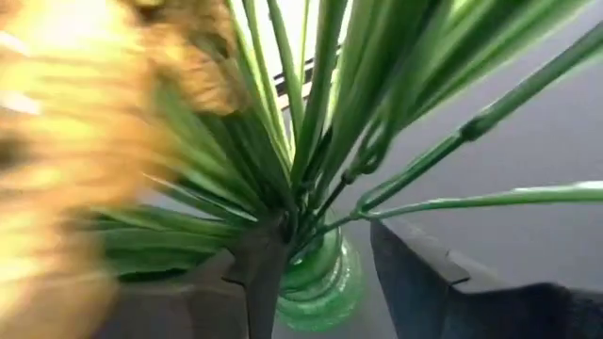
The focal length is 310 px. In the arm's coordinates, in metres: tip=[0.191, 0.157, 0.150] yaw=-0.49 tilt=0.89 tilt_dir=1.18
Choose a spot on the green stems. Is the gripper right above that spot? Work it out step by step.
Green stems: at (311, 161)
Where the gripper would land: (341, 294)
Offset right in the picture ≈ -0.006 m
Offset up in the picture ≈ 0.022 m
Picture right, in the arm's axes = (cos(yaw), sin(yaw)) = (cos(-0.49), sin(-0.49)) = (0.882, -0.471)
Picture up, in the arm's axes = (-sin(yaw), cos(yaw)) = (0.471, 0.882)
Move = offset right × picture right + offset up × picture up = -0.006 × (0.882, -0.471) + 0.022 × (0.471, 0.882) = (0.005, 0.022) m
Goal = tip + move = (0.191, 0.157) + (0.005, 0.022) = (0.196, 0.179) m
Length of the move = √(0.005² + 0.022²) = 0.023 m
Lined up (within 0.02 m)? 0.023 ≥ 0.02, so no
